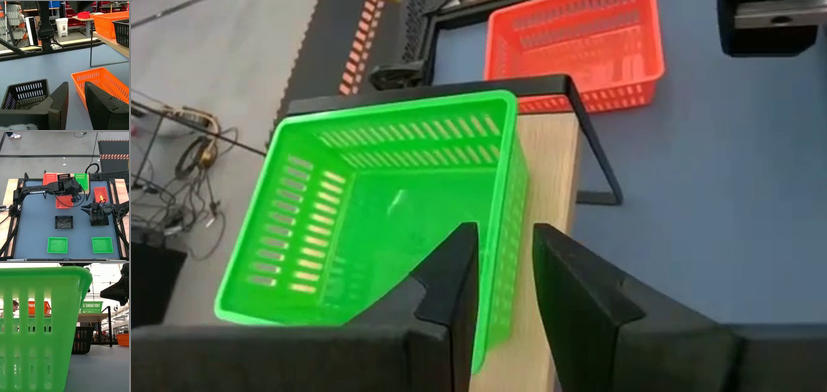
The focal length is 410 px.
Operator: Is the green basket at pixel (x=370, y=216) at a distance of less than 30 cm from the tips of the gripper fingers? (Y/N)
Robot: Y
